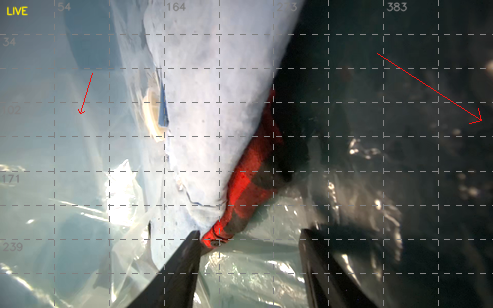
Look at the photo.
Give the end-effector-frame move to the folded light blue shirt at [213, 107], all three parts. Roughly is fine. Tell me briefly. Should be 1 in left, 3 in up and 1 in forward.
